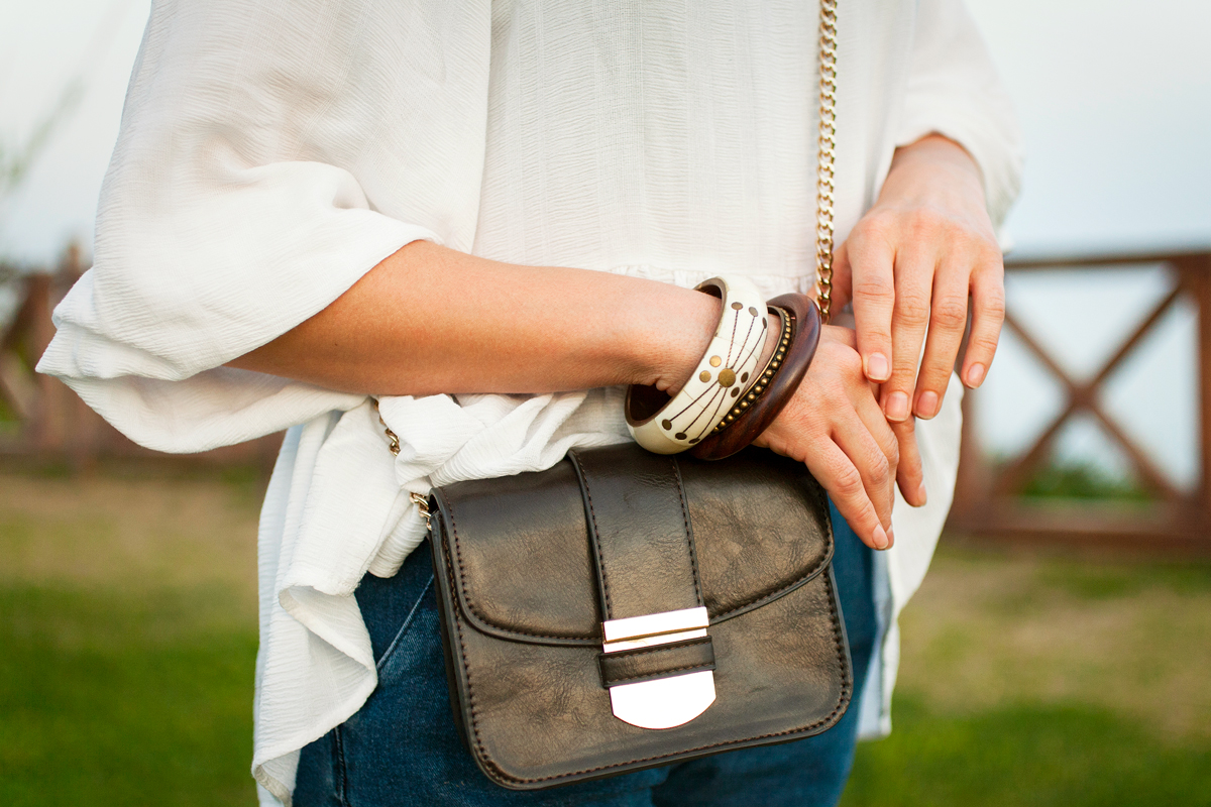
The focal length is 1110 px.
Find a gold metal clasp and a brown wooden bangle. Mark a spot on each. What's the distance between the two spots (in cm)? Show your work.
Gold metal clasp: at (665, 690), depth ~ 48.9 cm
Brown wooden bangle: at (773, 385), depth ~ 48.5 cm
Difference across the image ~ 14.2 cm
Depth difference = 48.9 - 48.5 = 0.4 cm
Distance = sqrt(difference across the image**2 + depth difference**2) = sqrt(14.2**2 + 0.4**2) = 14.2 cm
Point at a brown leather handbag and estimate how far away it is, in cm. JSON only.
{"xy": [637, 611], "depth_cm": 49.1}
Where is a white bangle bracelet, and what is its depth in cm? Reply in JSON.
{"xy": [707, 376], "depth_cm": 48.2}
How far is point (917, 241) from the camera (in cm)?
54.1
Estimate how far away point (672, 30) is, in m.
0.541
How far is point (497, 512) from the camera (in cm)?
48.8
